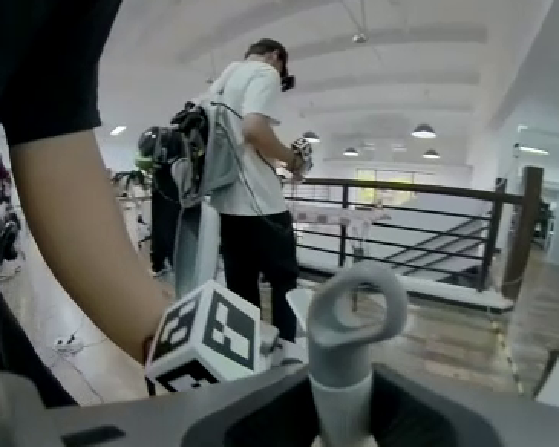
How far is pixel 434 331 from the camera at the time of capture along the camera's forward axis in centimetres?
126.1

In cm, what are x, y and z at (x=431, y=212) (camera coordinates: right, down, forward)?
(136.4, -13.3, 180.8)

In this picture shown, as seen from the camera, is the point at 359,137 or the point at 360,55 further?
the point at 359,137

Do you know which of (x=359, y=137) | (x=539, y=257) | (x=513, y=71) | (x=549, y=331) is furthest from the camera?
(x=359, y=137)

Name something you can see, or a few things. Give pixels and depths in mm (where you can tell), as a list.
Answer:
- black railing (429, 227): 1884 mm
- person (247, 181): 906 mm
- thin grey-white handle (346, 433)
- hanging ring (359, 308)

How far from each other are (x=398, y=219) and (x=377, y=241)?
0.312m

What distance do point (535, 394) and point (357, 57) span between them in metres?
5.110

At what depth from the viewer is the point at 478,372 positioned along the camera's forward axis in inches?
31.56

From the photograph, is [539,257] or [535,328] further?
[539,257]

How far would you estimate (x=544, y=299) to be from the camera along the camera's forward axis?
1.305 metres

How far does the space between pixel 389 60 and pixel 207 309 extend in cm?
495.8

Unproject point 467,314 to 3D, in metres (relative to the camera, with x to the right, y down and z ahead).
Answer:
(1.498, 0.742, 1.372)

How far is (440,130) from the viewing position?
14.297 ft

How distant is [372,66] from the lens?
151.38 inches

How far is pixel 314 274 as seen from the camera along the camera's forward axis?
244.4 centimetres

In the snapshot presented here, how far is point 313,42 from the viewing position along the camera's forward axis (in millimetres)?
3566

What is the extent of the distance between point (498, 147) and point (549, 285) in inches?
95.38

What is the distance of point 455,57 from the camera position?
276.6 cm
